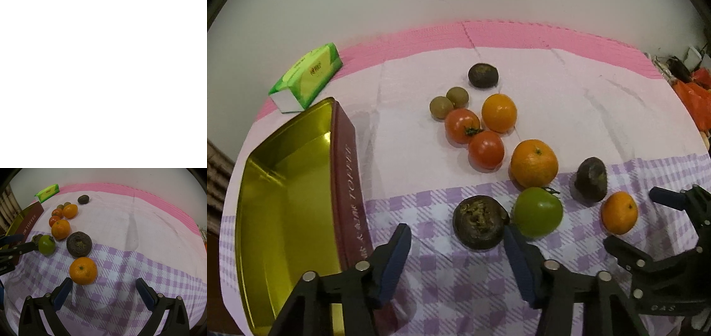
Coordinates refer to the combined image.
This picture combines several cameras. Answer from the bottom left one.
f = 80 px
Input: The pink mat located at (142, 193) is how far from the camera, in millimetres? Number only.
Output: 249
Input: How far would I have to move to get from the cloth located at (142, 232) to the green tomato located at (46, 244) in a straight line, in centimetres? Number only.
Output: 18.4
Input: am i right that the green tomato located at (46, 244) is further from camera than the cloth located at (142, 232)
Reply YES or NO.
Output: NO
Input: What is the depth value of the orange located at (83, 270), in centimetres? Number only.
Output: 9.2
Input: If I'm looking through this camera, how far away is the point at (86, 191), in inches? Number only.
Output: 9.8
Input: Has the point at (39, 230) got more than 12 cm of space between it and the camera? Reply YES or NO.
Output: YES
